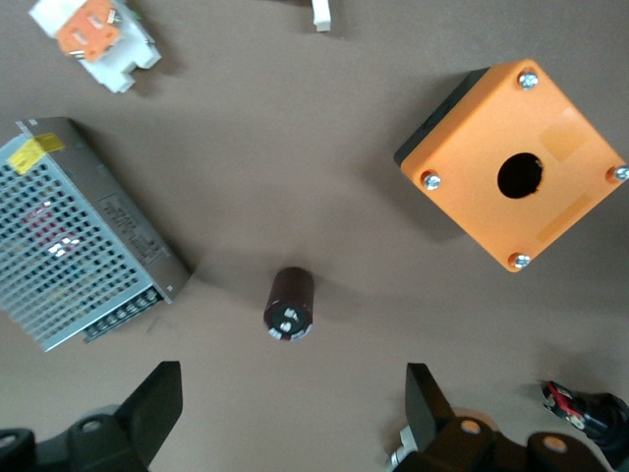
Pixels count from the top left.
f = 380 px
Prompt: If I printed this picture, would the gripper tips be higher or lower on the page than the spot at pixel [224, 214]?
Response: lower

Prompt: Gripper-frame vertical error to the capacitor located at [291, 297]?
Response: 2.2 centimeters up

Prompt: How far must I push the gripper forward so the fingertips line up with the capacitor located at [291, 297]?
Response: 6.6 centimeters

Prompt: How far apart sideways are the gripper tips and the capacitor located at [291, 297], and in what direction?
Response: 0.5 centimeters to the left

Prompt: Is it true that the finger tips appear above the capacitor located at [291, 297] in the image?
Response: no

